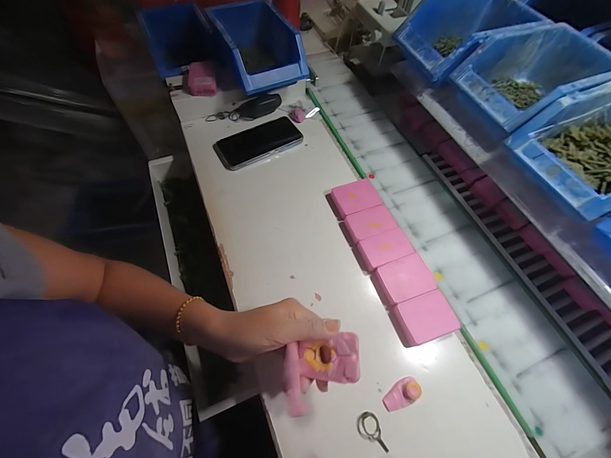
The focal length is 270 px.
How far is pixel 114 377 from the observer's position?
8.90 inches

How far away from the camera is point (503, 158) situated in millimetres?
357

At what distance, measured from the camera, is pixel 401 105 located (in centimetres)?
54.0

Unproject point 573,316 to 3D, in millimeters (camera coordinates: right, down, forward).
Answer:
(371, 121, 371)

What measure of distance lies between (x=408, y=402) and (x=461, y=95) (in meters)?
0.424

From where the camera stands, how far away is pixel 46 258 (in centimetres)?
26.0

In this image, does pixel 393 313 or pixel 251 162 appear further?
pixel 251 162

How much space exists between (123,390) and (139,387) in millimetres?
19

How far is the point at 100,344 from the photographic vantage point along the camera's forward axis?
0.234 meters

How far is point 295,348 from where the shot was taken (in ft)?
0.909

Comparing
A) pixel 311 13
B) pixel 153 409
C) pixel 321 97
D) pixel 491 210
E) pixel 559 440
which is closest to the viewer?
pixel 153 409

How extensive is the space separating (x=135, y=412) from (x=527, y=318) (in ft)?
1.525

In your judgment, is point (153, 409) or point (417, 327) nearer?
point (153, 409)

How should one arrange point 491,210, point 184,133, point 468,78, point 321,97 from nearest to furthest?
point 468,78, point 491,210, point 184,133, point 321,97

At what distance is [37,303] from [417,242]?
1.405ft

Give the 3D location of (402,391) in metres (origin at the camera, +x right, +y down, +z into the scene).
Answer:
(0.114, 0.190, 0.314)

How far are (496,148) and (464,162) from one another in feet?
0.351

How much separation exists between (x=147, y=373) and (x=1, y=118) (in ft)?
3.624

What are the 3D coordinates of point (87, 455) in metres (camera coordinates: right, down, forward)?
(-0.160, 0.167, 0.197)

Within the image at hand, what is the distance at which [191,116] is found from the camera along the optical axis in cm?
50.4

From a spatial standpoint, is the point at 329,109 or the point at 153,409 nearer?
the point at 153,409

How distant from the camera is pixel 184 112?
1.618ft

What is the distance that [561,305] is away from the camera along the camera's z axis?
377mm
